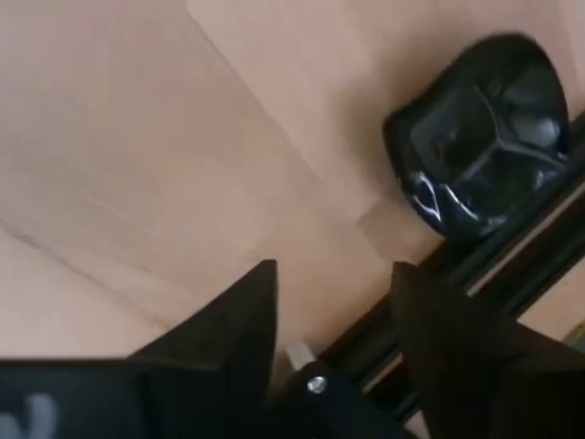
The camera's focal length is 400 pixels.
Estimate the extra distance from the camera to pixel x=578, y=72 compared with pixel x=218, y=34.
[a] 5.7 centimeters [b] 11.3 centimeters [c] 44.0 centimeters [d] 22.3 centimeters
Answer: [a]
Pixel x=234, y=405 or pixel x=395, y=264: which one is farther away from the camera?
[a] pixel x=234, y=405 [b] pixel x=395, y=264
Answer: [b]
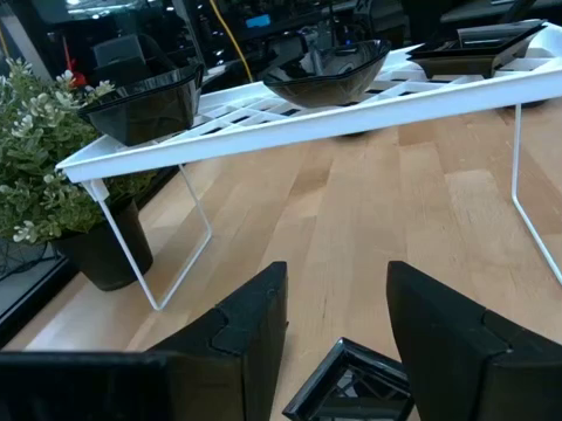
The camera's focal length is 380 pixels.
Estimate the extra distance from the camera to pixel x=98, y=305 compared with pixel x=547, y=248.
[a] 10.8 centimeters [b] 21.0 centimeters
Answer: [a]
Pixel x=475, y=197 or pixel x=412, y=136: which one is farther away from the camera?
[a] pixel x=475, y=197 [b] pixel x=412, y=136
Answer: [b]
